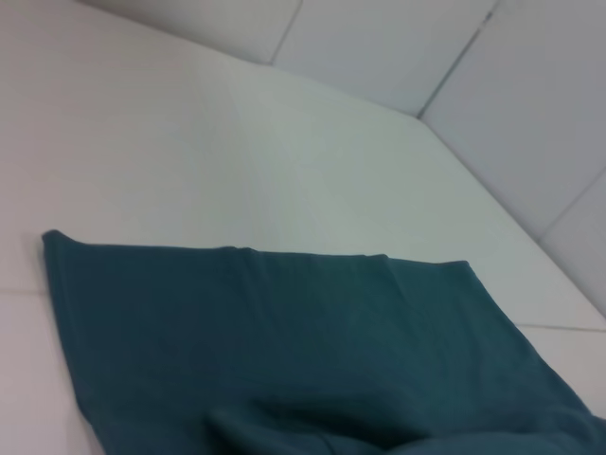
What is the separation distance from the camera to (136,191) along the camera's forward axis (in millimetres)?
533

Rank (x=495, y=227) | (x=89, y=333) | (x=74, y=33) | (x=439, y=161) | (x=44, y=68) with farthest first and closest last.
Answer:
(x=439, y=161) → (x=495, y=227) → (x=74, y=33) → (x=44, y=68) → (x=89, y=333)

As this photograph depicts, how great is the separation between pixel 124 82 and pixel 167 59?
13.9 cm

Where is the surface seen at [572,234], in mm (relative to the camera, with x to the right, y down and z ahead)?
(447, 5, 945)

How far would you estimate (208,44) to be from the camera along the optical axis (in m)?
0.938

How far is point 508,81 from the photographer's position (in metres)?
1.072

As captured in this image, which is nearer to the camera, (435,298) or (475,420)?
(475,420)

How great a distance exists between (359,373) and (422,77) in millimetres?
828

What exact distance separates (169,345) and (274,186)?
0.306 m

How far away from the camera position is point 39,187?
472 mm

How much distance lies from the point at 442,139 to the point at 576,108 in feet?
0.889

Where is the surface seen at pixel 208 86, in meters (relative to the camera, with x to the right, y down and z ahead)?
(-0.123, -0.203, 0.810)

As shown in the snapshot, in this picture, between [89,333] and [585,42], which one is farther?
[585,42]

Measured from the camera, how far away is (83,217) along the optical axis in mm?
469

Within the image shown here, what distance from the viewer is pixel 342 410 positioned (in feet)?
1.441

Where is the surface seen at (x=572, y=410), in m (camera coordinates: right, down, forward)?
(0.272, 0.178, 0.576)

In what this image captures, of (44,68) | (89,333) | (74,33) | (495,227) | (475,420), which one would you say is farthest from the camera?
(495,227)

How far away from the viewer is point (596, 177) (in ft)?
3.031

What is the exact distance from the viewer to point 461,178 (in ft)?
3.474

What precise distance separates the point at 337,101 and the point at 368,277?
0.524 metres

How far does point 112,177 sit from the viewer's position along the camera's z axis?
529mm

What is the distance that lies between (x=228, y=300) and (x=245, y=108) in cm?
41.2

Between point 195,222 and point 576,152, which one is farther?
point 576,152
